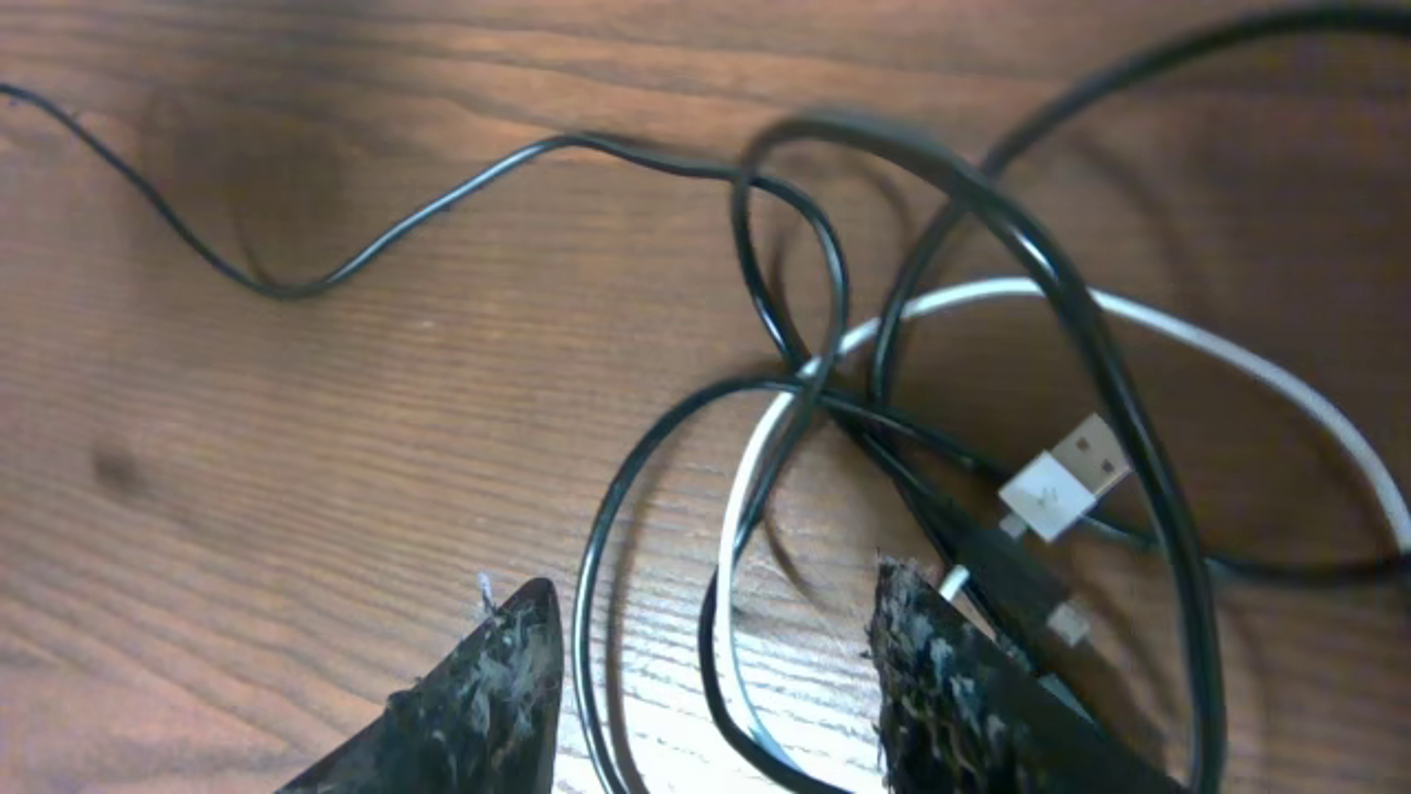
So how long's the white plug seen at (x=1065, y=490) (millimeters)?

26 millimeters

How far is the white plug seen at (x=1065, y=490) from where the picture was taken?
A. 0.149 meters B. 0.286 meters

A. 0.149 meters

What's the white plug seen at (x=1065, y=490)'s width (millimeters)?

15 millimeters

